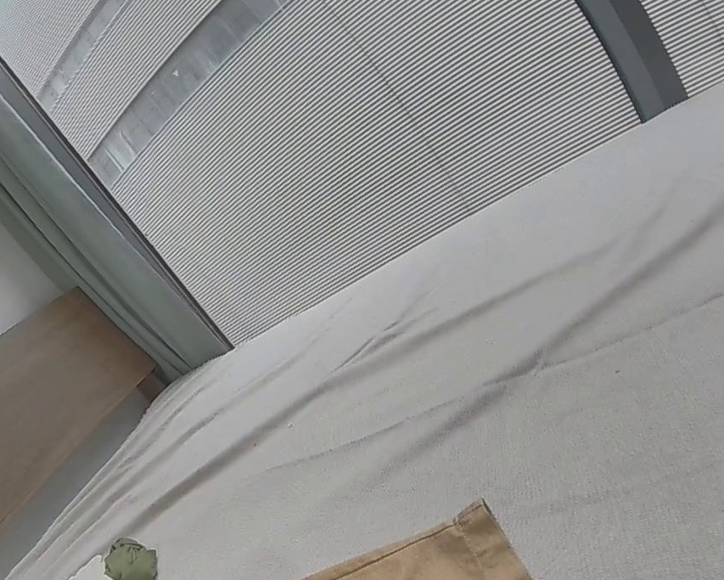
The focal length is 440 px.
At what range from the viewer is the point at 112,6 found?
1083 millimetres

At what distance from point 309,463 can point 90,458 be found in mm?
975

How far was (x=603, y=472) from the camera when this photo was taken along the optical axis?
25.0cm

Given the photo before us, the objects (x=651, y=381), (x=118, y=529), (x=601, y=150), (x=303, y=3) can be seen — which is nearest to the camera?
(x=651, y=381)

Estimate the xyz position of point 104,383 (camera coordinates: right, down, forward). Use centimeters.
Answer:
(-78.4, 26.4, 117.7)

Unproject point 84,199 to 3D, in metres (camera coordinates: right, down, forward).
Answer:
(-0.814, -0.306, 1.174)

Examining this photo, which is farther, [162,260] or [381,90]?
[162,260]

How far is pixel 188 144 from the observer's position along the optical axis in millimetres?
1210

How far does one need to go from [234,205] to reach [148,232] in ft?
1.093

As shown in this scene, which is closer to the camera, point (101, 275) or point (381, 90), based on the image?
point (381, 90)

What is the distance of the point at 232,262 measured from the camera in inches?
51.52

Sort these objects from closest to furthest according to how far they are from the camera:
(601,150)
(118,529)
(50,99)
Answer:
(118,529)
(601,150)
(50,99)

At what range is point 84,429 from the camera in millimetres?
1038

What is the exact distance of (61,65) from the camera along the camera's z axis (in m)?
1.177

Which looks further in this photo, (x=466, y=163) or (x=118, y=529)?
(x=466, y=163)

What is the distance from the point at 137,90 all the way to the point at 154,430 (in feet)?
3.248

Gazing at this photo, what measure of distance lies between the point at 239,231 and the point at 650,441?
3.894ft

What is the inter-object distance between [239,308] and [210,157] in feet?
1.522

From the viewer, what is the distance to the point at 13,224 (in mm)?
1203

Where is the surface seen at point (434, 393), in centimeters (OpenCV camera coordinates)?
(7.6, 10.2, 44.1)

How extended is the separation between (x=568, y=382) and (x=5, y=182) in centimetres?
154.7

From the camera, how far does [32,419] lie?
3.039 feet

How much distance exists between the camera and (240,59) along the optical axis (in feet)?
3.636
